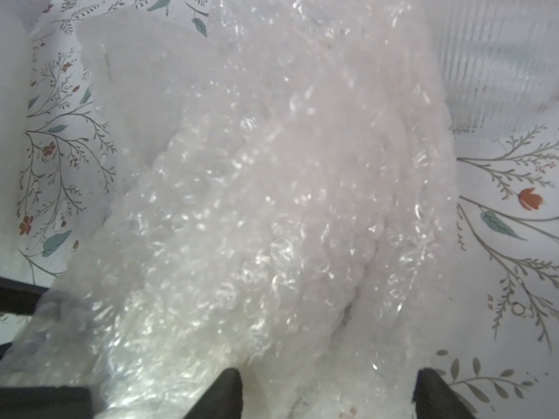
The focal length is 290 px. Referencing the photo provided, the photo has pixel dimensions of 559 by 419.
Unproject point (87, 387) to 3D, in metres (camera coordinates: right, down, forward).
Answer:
(-0.061, 0.054, 0.103)

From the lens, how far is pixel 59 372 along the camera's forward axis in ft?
0.354

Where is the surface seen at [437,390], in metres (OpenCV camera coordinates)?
(0.045, 0.048, 0.073)

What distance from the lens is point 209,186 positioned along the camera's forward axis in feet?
0.358

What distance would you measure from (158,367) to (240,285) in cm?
3.7

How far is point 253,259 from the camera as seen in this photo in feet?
0.334

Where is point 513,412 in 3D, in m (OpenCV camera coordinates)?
(0.103, 0.084, 0.108)

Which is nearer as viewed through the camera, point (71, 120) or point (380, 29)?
point (380, 29)

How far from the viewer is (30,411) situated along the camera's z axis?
0.087 m

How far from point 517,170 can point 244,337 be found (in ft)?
0.518

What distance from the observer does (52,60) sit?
16.07 inches

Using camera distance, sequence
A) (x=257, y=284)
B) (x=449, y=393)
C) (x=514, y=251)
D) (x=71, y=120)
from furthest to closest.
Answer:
(x=71, y=120)
(x=514, y=251)
(x=257, y=284)
(x=449, y=393)

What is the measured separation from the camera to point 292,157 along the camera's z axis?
0.099m

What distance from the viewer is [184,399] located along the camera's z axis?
0.327 ft

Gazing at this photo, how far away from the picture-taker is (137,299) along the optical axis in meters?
0.111

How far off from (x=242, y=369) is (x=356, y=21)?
126 millimetres

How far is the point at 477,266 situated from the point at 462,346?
38 millimetres

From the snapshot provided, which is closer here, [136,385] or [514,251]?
[136,385]

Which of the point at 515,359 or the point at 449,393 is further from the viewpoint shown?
the point at 515,359

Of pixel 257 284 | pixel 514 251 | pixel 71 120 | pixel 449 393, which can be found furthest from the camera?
pixel 71 120

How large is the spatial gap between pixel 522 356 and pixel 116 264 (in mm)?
175

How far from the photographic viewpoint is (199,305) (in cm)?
10.4

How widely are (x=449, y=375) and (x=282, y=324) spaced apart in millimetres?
91
